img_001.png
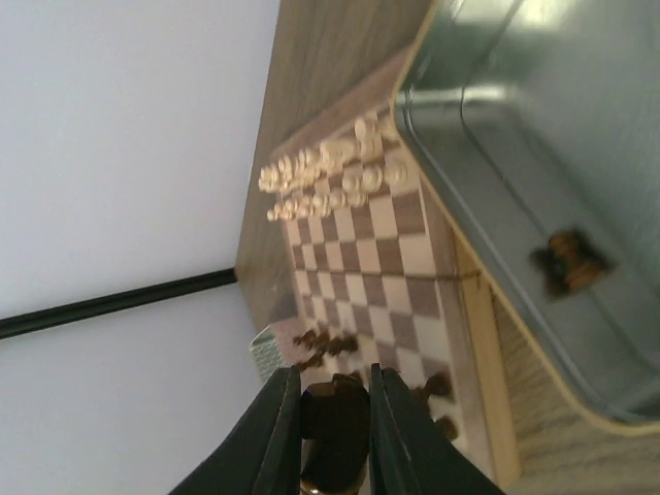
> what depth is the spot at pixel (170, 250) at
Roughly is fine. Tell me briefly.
Estimated at 80 centimetres.
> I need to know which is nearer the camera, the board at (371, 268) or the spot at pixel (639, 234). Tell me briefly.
Pretty sure it's the spot at pixel (639, 234).
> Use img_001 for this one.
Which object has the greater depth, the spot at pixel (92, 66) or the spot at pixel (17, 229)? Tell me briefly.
The spot at pixel (17, 229).
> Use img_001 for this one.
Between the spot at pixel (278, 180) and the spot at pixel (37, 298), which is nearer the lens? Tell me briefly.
The spot at pixel (278, 180) is nearer the lens.
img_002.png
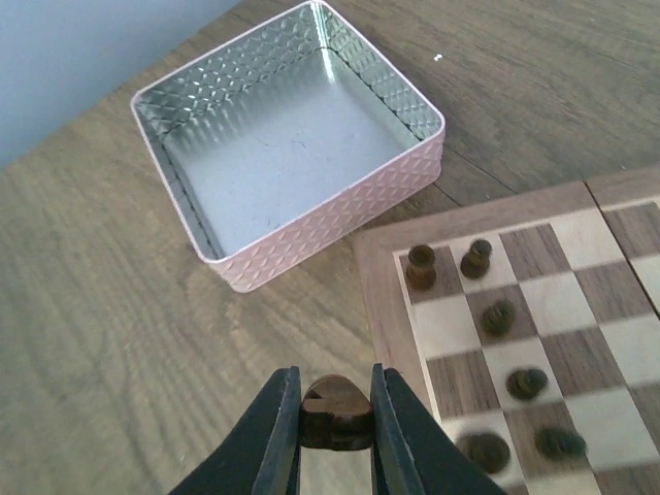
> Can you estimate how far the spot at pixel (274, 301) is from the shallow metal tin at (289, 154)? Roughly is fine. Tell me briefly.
Roughly 12 centimetres.
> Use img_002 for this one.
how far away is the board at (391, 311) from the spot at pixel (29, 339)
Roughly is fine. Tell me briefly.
Close to 26 centimetres.
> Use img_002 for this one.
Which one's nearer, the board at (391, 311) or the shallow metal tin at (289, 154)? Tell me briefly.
That would be the board.
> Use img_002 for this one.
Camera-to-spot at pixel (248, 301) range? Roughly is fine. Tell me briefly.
About 27 centimetres from the camera.
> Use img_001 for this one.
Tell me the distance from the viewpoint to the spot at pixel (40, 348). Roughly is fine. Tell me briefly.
Roughly 78 centimetres.
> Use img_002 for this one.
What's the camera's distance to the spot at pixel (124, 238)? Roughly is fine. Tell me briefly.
31 centimetres, roughly.
